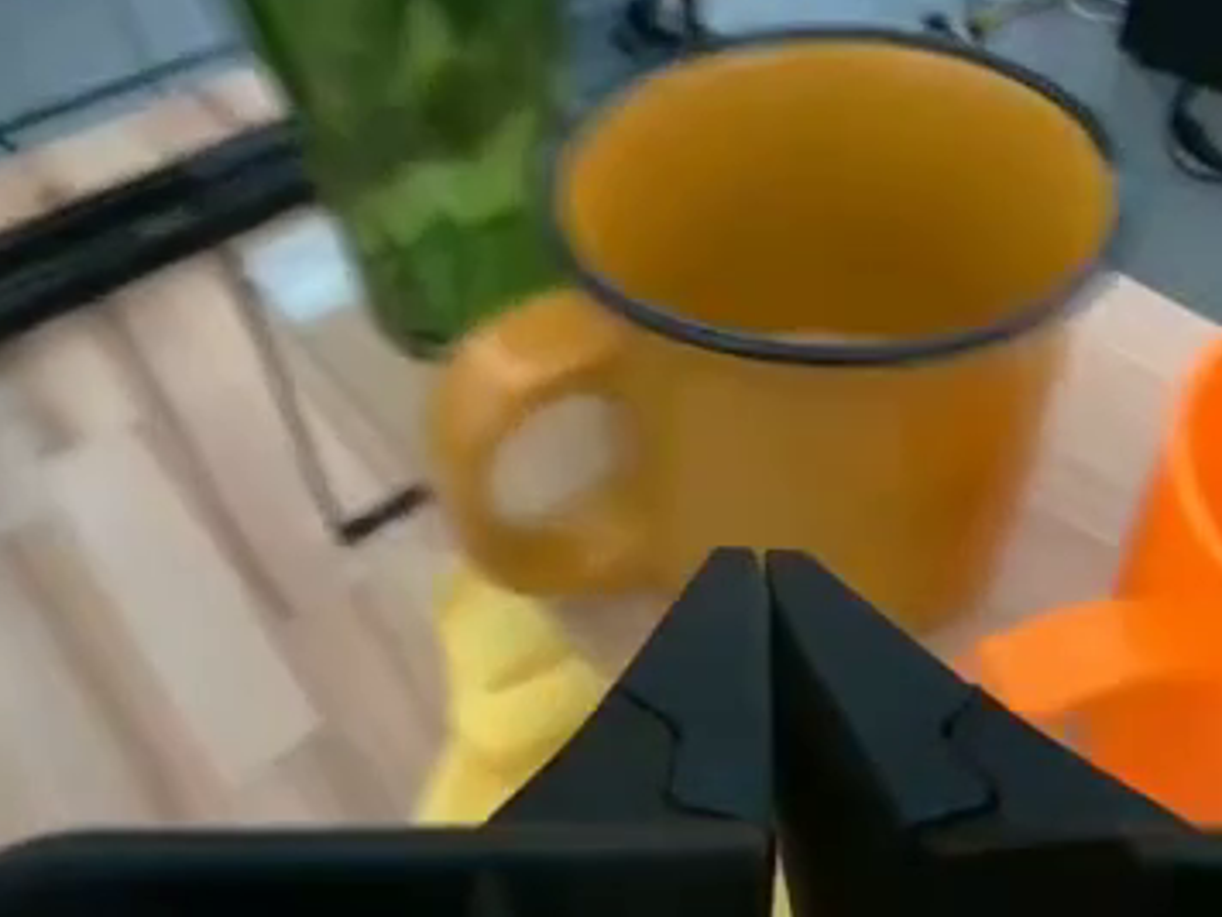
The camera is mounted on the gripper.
[request] From the amber mug at pixel (835, 194), in which camera directions and by how much does the handle at pixel (1079, 654) lie? Left/right, up/down, forward/back please.
A. right by 19 mm, down by 83 mm, back by 99 mm
B. right by 19 mm, up by 83 mm, back by 99 mm
[reply] A.
[request] Hey, can you tell me if the amber mug is narrower than 180 mm?
A. No
B. Yes
[reply] B.
